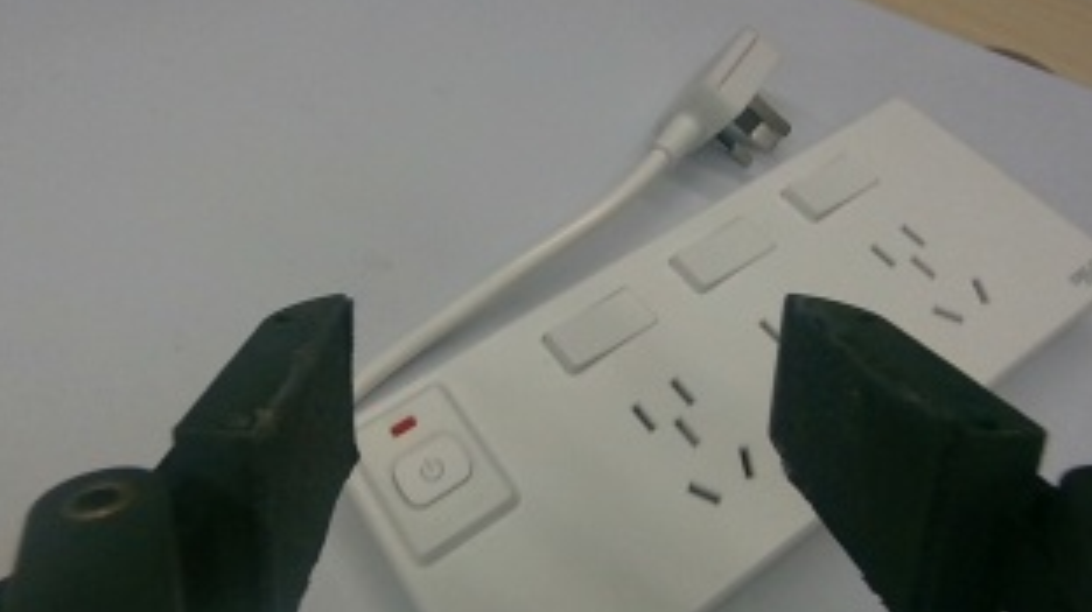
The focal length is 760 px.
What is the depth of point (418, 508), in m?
0.18
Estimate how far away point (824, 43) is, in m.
0.30
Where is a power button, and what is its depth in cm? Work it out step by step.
Pixel: (432, 470)
Edge pixels: (400, 490), (462, 451)
Span in pixels = sqrt((462 - 400)^2 + (490 - 451)^2) = 73 px
Actual span ≈ 1.7 cm
Distance from the camera = focal length * actual span / span in pixels = 760 * 1.7 / 73 = 17.7 cm
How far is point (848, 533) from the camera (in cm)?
8.4
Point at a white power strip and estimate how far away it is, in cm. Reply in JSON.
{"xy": [575, 498], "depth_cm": 17.9}
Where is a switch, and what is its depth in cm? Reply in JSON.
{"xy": [736, 243], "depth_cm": 21.8}
